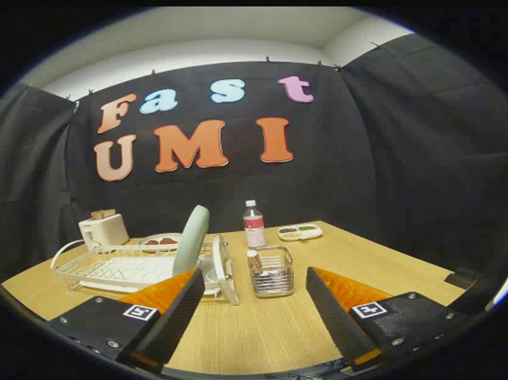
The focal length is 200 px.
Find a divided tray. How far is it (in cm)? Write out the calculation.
Position in the image: (300, 232)
Edges: (278, 235), (322, 229)
Size in the image = √((322 − 278)² + (235 − 229)²) = 44 px
Actual size ≈ 15.9 cm
Depth = focal length × actual size / size in the image = 200 × 15.9 / 44 = 72.3 cm
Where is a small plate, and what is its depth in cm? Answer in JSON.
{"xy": [159, 239], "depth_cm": 76.3}
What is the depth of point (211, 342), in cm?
20.5
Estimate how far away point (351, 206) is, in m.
0.896
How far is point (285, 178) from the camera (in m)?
0.893
